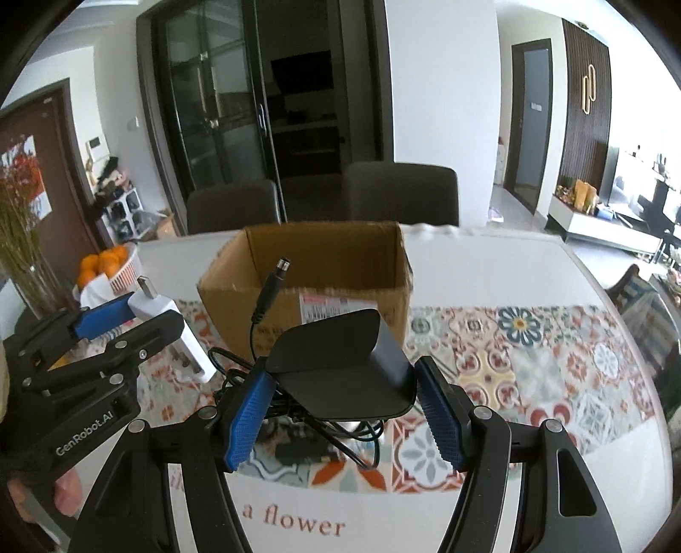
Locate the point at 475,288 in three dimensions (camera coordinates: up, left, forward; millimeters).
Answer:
(9, -250, 457)

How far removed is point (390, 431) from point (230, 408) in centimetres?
25.9

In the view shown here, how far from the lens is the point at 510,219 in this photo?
2.249 meters

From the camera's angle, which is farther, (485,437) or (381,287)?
(381,287)

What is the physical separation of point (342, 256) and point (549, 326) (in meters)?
0.390

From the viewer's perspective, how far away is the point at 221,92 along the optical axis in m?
1.137

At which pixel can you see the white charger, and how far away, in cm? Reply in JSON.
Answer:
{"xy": [193, 353], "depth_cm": 15.7}

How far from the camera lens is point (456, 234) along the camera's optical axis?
607 millimetres

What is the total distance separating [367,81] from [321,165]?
2.040 metres

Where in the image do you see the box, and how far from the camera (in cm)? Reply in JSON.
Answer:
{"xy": [314, 263], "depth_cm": 39.6}

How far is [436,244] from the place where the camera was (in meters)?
0.577

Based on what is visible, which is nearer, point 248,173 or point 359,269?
point 359,269

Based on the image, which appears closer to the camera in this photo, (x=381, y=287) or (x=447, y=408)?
(x=447, y=408)

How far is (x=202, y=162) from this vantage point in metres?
1.468

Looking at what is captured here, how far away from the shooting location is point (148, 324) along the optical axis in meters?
0.112

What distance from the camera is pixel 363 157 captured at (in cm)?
149.2

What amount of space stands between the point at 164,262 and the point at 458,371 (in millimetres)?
771

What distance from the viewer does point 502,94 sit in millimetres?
2197

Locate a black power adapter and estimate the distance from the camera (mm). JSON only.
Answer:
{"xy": [345, 369], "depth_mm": 91}

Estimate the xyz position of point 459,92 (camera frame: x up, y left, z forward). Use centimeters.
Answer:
(104.0, -59.9, 96.4)
